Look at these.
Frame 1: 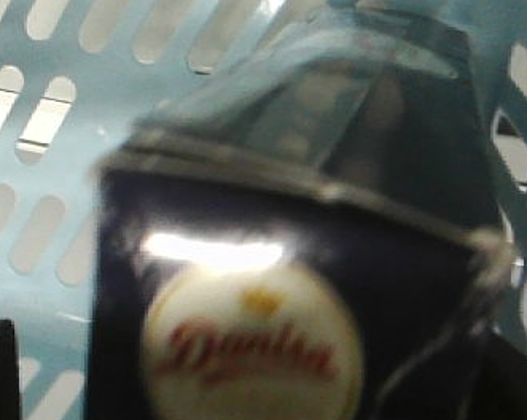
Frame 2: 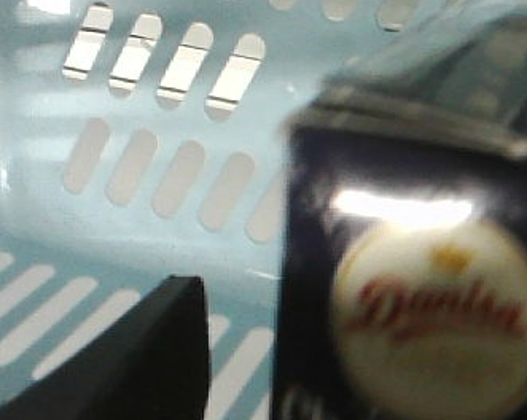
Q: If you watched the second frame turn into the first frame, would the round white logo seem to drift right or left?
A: left
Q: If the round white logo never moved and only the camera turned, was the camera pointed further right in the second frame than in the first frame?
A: no
